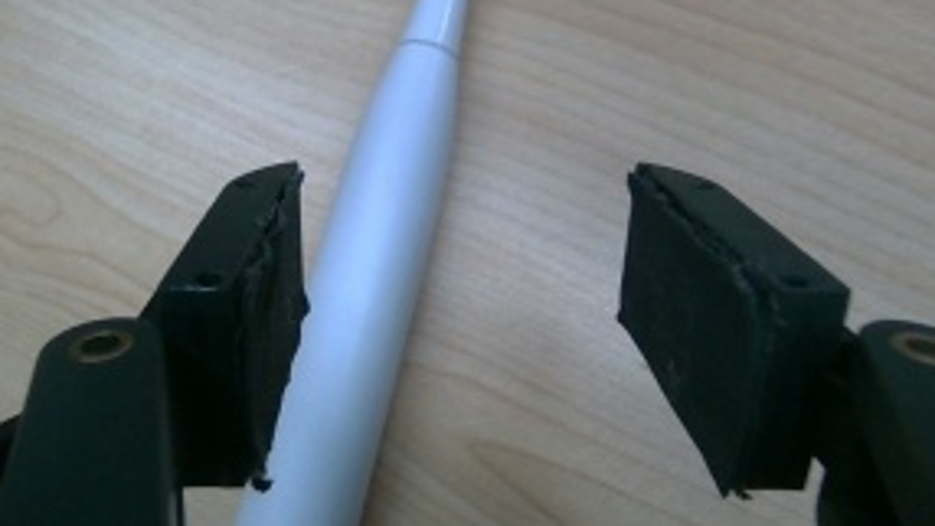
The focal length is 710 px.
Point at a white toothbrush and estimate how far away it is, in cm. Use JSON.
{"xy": [407, 135], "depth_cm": 16.4}
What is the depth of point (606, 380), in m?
0.163
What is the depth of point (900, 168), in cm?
17.2
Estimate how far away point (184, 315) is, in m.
0.070
